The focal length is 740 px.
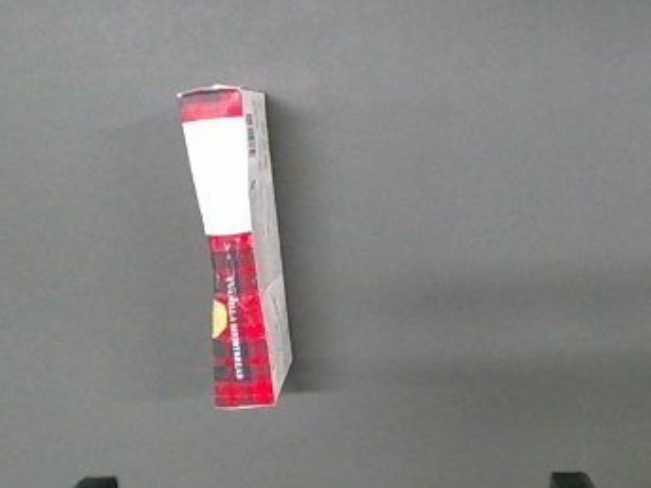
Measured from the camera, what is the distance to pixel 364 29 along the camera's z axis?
501mm

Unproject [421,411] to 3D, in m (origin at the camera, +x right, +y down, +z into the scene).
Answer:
(0.074, 0.128, 0.555)

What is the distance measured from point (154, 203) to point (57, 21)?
0.14 metres

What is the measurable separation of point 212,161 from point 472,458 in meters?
0.30

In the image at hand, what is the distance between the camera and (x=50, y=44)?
0.52m

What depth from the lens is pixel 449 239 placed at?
0.53m

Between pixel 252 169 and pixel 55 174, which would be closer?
pixel 252 169

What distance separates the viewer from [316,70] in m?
0.51

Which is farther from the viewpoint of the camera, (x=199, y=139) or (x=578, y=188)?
(x=578, y=188)

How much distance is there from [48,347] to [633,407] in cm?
44.4

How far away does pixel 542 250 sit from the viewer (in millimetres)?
523

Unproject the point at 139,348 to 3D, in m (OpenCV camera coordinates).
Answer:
(-0.138, 0.078, 0.560)

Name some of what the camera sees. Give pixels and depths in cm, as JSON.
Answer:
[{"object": "red-and-grey carton", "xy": [237, 246], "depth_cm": 46.5}]

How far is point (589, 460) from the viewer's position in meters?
0.58

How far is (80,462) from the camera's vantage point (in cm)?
60.4

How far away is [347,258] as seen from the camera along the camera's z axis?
1.750 feet

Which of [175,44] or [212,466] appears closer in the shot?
[175,44]

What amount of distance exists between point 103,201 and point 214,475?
0.23 meters
